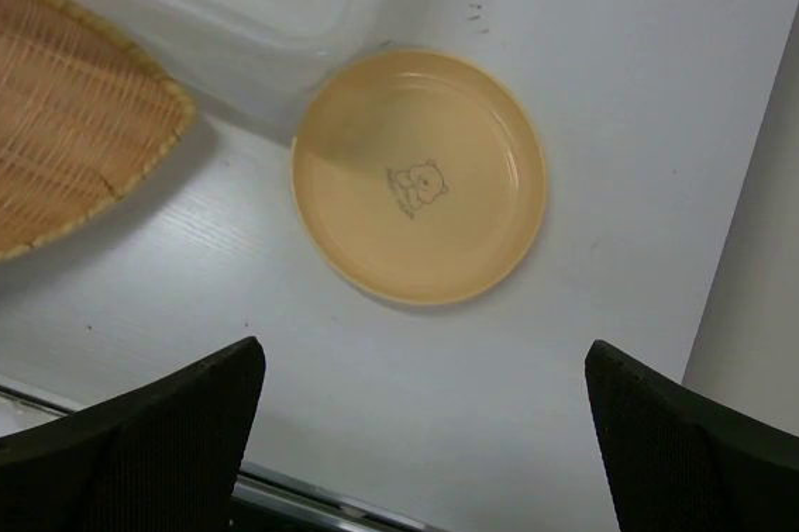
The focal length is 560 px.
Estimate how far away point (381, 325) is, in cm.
42.6
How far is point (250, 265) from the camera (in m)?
0.407
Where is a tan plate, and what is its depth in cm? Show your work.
Position in the image: (422, 186)
Opposite edges: (315, 100), (523, 256)
Apparent size = √((523 − 315)² + (256 − 100)²) = 260 px
Real size ≈ 20.0 cm
Depth = focal length × real size ÷ apparent size = 560 × 20.0 ÷ 260 = 43.1 cm
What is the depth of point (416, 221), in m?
0.435
